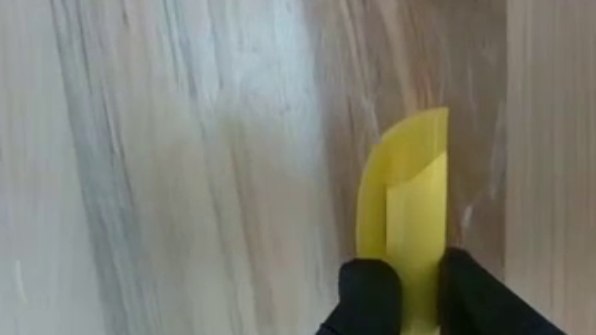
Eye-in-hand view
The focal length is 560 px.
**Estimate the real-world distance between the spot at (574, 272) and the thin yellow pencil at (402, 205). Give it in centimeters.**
Approx. 3.9 cm

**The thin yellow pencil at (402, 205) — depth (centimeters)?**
Approx. 10.3 cm

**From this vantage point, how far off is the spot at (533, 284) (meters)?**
Approx. 0.109 m

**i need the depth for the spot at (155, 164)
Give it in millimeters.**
Approx. 116 mm

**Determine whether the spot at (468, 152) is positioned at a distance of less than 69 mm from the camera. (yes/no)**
No

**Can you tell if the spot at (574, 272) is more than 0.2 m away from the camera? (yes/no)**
No

